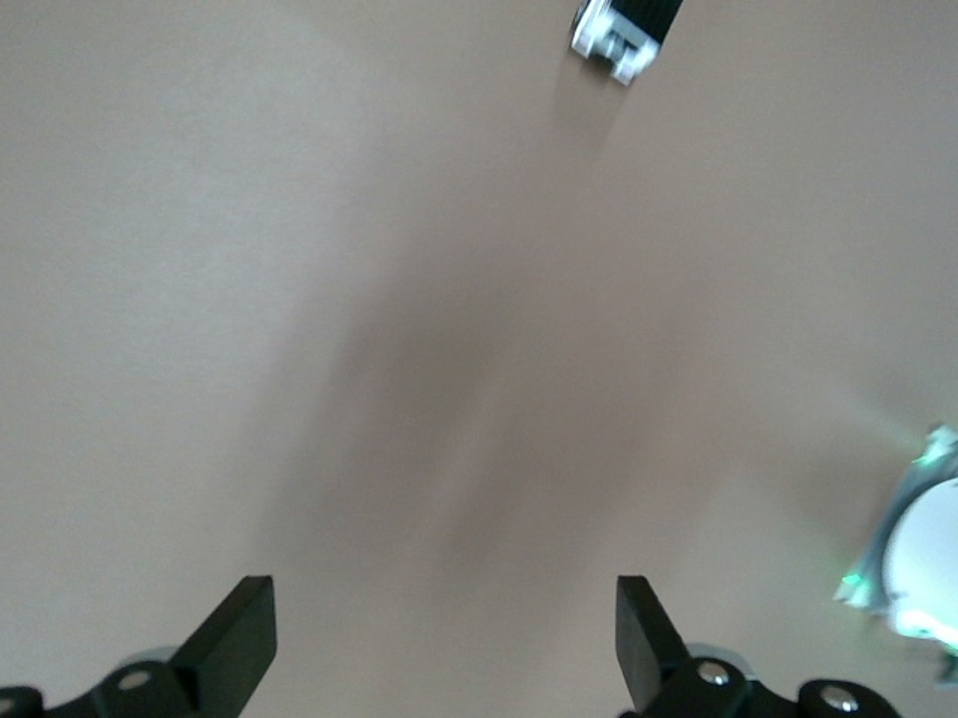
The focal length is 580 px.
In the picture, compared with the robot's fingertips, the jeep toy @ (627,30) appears higher.
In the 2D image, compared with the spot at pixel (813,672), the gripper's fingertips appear higher.
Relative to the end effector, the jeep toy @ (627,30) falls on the right.
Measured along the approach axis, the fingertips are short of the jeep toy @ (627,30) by 23 centimetres.
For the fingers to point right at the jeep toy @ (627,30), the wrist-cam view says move up.
